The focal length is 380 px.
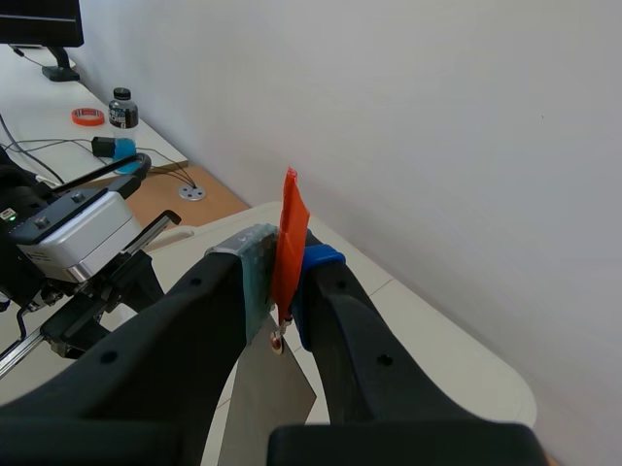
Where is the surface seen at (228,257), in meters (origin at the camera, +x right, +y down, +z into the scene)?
(-0.023, 0.007, 0.102)

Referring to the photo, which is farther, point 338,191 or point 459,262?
point 338,191

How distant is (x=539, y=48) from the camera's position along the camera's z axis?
52.8cm

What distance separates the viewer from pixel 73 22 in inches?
46.97

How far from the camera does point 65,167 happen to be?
39.71 inches

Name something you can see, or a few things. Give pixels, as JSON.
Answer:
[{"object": "orange handle", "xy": [289, 234]}]

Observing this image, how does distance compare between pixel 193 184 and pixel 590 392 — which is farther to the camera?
pixel 193 184

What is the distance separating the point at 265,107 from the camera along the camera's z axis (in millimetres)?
926

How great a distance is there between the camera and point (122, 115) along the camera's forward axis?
0.961 m

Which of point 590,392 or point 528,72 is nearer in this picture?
point 528,72

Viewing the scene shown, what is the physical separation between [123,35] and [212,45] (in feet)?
1.587

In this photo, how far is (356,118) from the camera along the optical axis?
0.769m

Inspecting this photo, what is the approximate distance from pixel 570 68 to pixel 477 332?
1.592 feet

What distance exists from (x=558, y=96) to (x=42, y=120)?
4.445ft

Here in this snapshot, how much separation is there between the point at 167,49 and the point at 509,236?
3.433ft

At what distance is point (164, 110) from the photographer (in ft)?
4.033

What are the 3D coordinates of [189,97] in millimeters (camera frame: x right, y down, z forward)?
(-377, -395, 1119)

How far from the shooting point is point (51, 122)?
116.3cm
